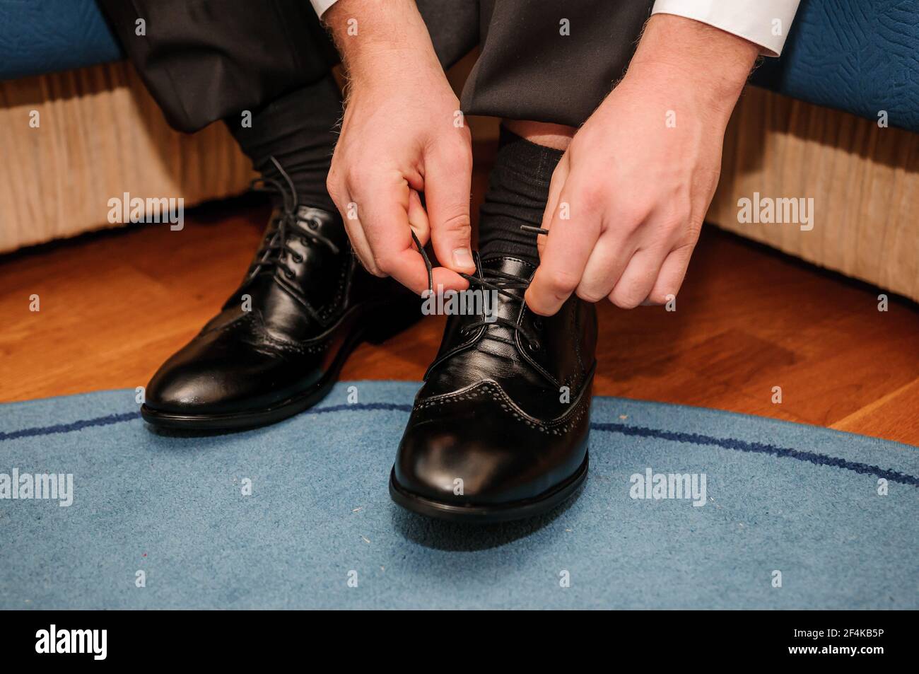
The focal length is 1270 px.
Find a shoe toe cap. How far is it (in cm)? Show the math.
Location: (476, 461)
Edges: (397, 457), (577, 461)
Apparent size = √((577 - 397)² + (461 - 457)²) = 180 px
Actual size ≈ 9.6 cm
Depth = focal length × actual size / apparent size = 1270 × 9.6 / 180 = 67.7 cm
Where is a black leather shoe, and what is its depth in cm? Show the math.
Location: (278, 330)
Edges: (155, 424), (358, 264)
Apparent size = √((358 - 155)² + (424 - 264)²) = 258 px
Actual size ≈ 16.8 cm
Depth = focal length × actual size / apparent size = 1270 × 16.8 / 258 = 82.7 cm
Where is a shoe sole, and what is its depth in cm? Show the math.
Location: (281, 407)
Edges: (155, 426), (419, 318)
Apparent size = √((419 - 155)² + (426 - 318)²) = 285 px
Actual size ≈ 17.9 cm
Depth = focal length × actual size / apparent size = 1270 × 17.9 / 285 = 79.8 cm
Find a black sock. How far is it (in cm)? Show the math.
Location: (515, 196)
Edges: (502, 254), (529, 141)
Apparent size = √((529 - 502)² + (254 - 141)²) = 116 px
Actual size ≈ 6.9 cm
Depth = focal length × actual size / apparent size = 1270 × 6.9 / 116 = 75.5 cm
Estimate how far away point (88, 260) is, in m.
1.076
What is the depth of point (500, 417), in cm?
69.9
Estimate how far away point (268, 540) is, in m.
0.697
